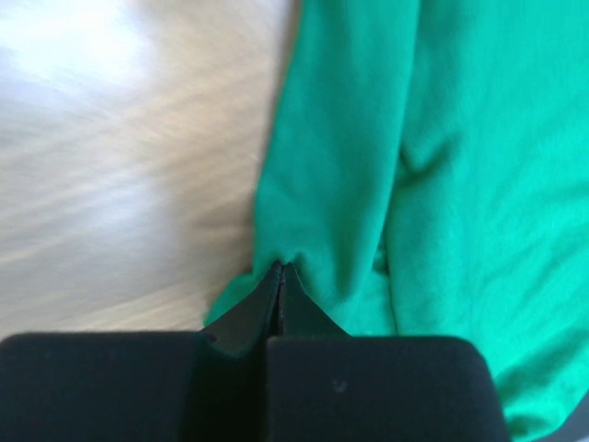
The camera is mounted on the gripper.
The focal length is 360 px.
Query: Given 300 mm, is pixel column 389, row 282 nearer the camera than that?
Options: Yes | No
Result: Yes
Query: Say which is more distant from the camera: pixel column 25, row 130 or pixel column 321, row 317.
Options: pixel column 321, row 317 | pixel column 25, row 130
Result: pixel column 25, row 130
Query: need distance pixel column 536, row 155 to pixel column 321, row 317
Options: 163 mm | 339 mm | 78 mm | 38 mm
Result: 163 mm
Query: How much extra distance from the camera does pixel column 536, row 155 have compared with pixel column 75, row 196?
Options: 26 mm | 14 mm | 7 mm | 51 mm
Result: 51 mm
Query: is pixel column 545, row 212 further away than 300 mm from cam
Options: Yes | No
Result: No
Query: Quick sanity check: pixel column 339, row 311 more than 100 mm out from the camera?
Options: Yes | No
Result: Yes
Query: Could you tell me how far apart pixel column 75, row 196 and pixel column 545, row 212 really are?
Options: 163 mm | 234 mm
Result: 234 mm
